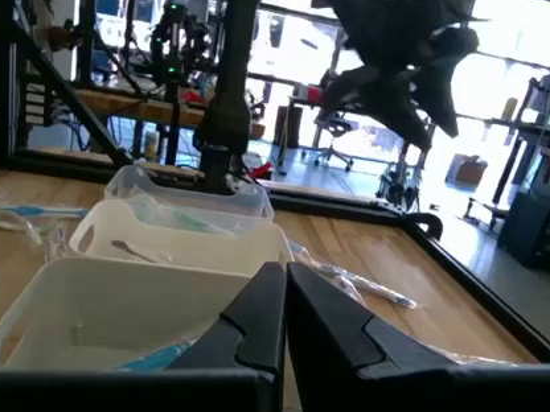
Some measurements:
Between the point at 540,226 and the point at 496,95, the lens is nearest to the point at 540,226.
The distance from the point at 483,134 to the point at 522,247 is one hundred forty-two centimetres.
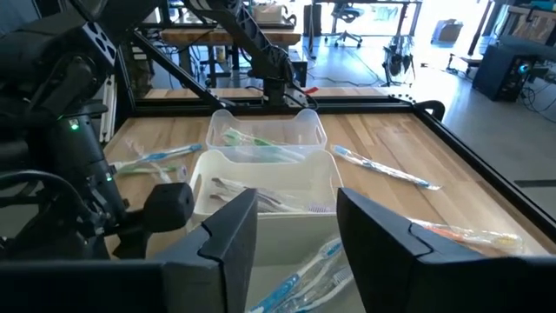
Between the point at 182,256 and the point at 104,54, the lens is nearest to the point at 182,256.
The distance from the point at 480,229 to the point at 177,69 is sixty-four centimetres.
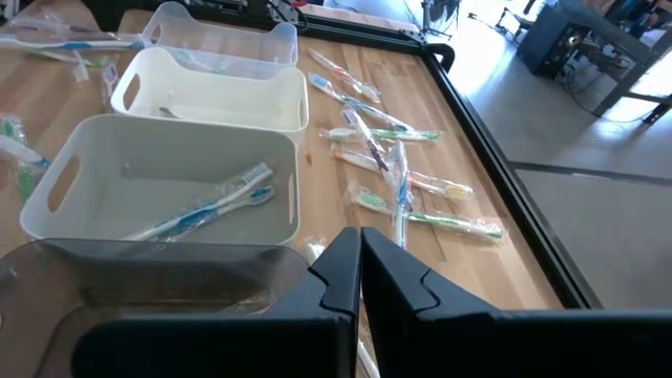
Between the point at 522,266 and the point at 111,286, the lens is nearest to the point at 111,286.
The distance from the point at 610,234 to the point at 345,92 is one hundred ninety-seven centimetres.
